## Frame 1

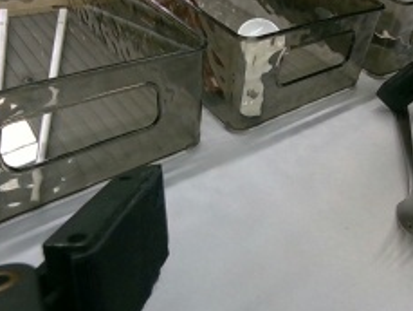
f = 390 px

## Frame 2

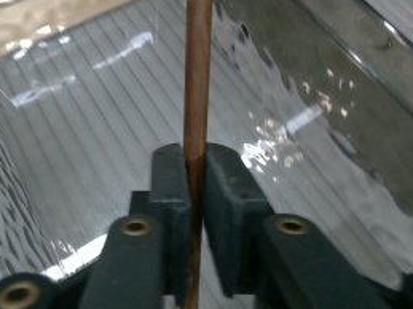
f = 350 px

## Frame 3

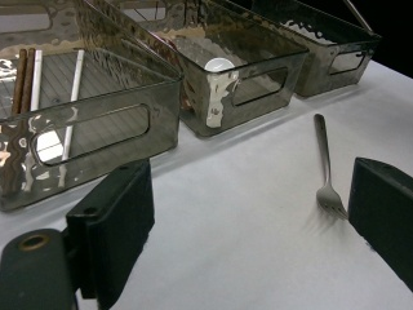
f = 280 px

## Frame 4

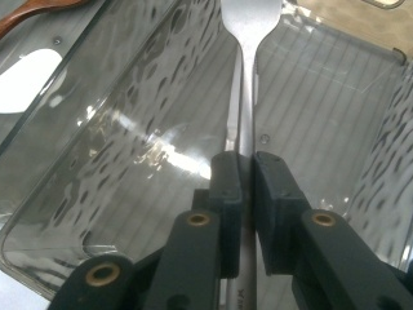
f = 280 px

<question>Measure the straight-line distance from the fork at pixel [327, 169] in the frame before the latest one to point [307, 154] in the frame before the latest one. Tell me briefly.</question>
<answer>Around 0.028 m, point to point.</answer>
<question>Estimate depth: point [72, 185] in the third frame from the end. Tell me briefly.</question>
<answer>About 0.187 m.</answer>
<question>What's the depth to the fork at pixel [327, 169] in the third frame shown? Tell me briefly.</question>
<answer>0.281 m or so.</answer>
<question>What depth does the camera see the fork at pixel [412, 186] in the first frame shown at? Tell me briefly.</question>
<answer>Around 0.258 m.</answer>
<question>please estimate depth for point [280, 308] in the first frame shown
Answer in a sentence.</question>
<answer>The depth is 0.193 m.</answer>
